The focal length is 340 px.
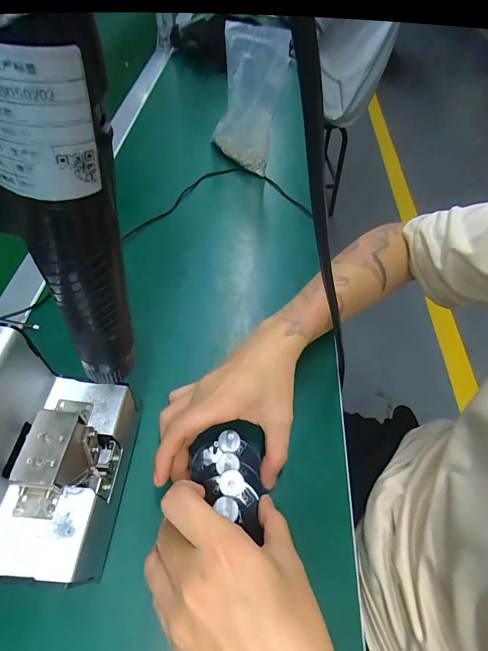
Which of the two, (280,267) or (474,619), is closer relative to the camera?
(474,619)

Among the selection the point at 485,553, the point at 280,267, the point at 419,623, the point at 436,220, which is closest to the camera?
the point at 485,553

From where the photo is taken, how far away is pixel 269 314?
1.935 ft

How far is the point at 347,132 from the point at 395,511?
1465mm

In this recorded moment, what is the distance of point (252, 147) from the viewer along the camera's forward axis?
1.901ft

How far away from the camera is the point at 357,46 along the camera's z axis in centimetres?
107.3

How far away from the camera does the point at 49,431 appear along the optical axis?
0.21 m

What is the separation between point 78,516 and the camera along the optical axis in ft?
0.68

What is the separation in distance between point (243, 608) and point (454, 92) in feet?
5.82

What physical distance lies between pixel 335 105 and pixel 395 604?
1.42m

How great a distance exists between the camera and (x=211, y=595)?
17.8 cm

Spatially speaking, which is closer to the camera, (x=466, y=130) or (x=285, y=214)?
(x=285, y=214)

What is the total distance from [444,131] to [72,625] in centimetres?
175.0

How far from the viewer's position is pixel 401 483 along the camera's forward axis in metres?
0.36

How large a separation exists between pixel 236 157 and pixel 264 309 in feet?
0.89

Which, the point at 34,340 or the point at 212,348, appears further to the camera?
the point at 212,348

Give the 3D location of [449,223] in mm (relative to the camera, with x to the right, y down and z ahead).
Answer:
(207, -103, 342)

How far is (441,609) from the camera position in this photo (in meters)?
0.28

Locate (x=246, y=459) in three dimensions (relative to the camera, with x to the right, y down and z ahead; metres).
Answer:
(0.002, 0.120, 0.304)

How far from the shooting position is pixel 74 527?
205mm

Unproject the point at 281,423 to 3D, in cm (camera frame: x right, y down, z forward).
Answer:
(3.2, 8.3, 28.9)

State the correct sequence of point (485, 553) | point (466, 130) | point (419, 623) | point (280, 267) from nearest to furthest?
point (485, 553) < point (419, 623) < point (280, 267) < point (466, 130)

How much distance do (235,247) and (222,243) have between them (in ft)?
0.07
